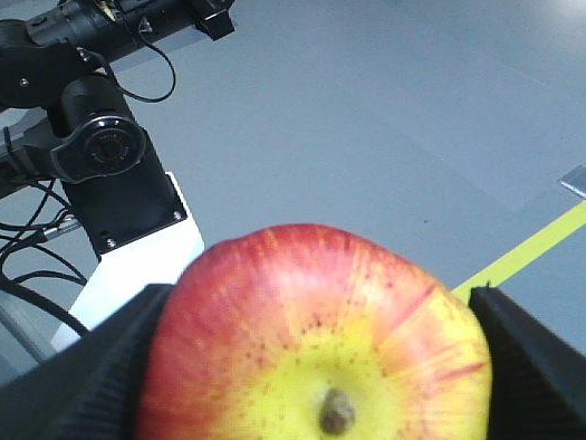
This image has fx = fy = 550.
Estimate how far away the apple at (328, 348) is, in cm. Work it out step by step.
True span ≈ 6.1 cm
Edges: (151, 348), (487, 348)
Apparent span = 487 - 151 = 336 px
Distance = focal length * true span / apparent span = 550 * 6.1 / 336 = 10.0 cm
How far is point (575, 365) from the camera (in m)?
0.089
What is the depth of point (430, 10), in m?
2.473
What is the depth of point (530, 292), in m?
1.368
